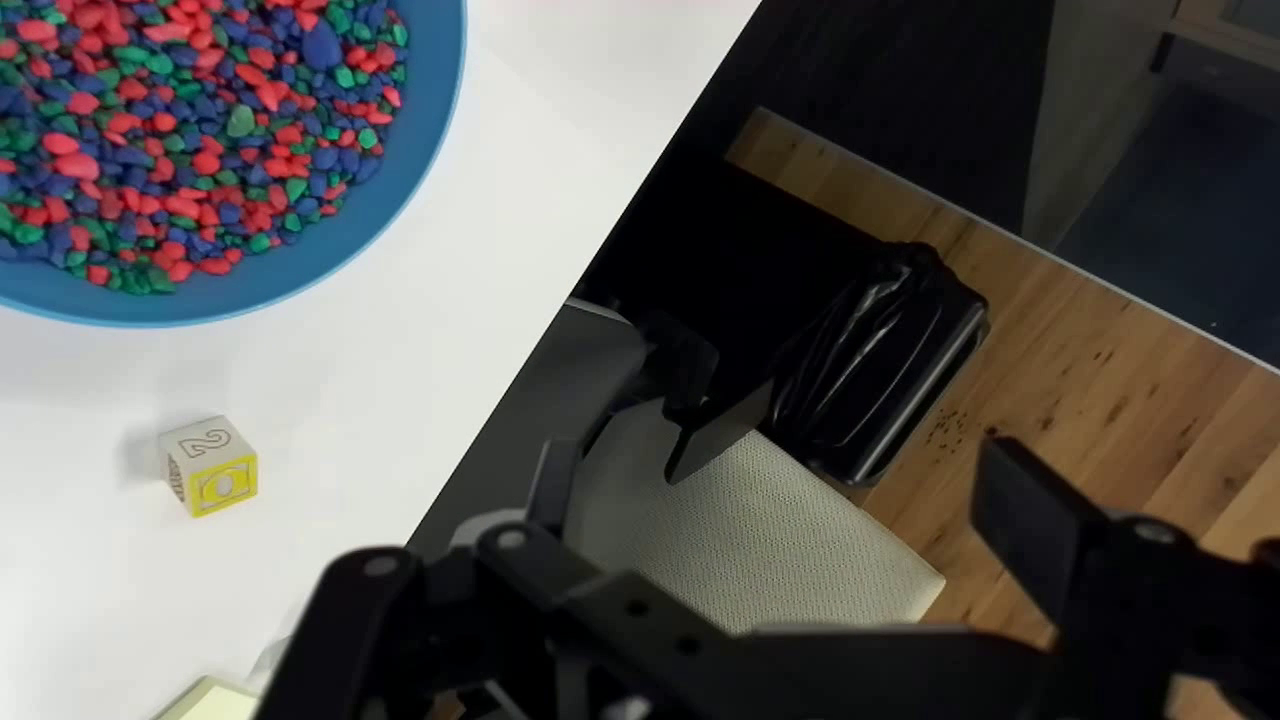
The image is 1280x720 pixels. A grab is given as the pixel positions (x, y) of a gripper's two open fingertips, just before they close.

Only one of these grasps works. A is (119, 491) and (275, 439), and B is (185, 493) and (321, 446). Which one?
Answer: A

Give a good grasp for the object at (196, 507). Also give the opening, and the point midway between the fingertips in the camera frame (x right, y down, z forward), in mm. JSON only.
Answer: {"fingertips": [[140, 480], [258, 443]], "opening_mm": 54, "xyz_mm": [-216, 46, 358]}

